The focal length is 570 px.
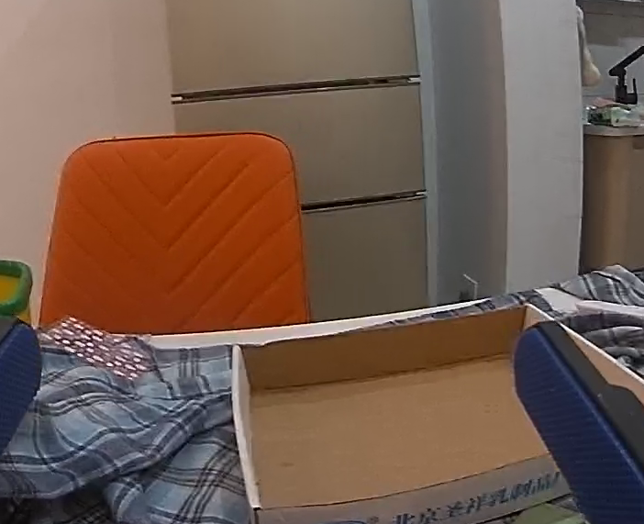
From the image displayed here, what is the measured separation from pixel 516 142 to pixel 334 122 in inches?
19.15

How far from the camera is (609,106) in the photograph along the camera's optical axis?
139.0 centimetres

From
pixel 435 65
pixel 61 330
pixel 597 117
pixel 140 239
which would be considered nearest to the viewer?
pixel 61 330

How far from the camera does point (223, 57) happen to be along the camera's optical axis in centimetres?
105.0

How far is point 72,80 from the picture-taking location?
146.2cm

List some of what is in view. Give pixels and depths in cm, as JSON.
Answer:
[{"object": "empty cardboard box", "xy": [394, 410], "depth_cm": 39.0}, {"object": "plaid shirt", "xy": [91, 474], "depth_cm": 26.6}]

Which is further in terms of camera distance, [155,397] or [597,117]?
[597,117]

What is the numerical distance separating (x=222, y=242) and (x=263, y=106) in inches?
18.90

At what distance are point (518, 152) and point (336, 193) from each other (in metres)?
0.493

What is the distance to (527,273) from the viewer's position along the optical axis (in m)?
1.414

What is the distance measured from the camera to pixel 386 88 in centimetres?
113.3

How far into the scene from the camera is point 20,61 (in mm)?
1411

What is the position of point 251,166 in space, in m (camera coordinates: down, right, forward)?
(-0.120, -0.088, 0.699)

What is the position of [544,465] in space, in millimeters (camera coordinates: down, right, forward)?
(110, 116, 266)

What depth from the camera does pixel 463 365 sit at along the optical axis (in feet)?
1.457

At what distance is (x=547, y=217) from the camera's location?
1.379 meters

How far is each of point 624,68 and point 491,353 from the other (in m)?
1.685

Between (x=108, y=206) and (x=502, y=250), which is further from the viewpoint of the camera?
(x=502, y=250)
